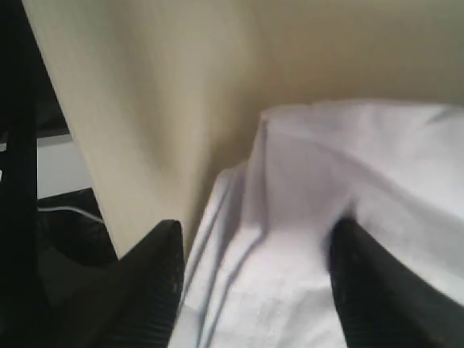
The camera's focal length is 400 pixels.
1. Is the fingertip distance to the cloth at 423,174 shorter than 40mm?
No
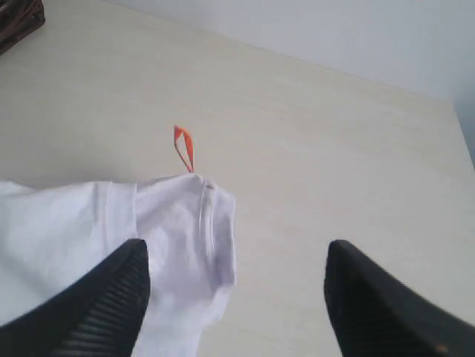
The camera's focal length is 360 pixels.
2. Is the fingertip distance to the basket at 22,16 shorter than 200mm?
No
